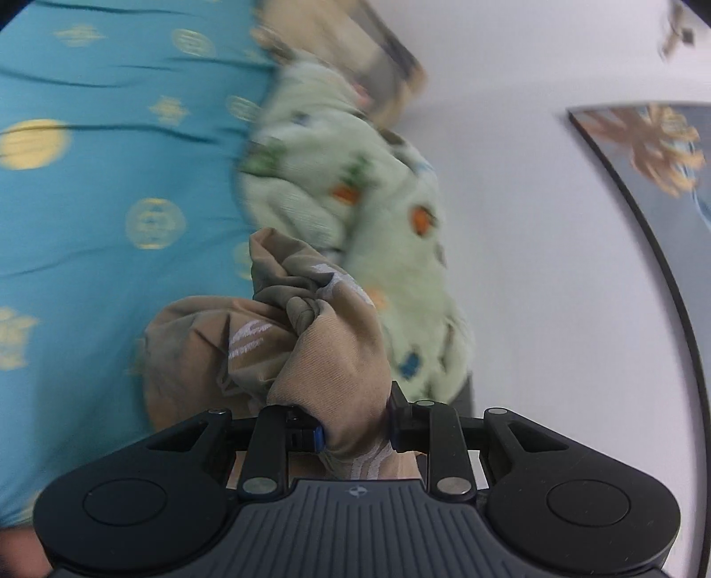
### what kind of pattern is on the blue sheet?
it has yellowish circles and star-like shapes scattered over it.

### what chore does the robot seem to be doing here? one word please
tidying

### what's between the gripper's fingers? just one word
fabric

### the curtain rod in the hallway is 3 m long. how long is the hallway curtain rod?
the hallway curtain rod is 3 m long.

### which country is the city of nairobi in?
nairobi is in kenya.

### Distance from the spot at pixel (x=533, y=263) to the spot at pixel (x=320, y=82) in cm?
63.3cm

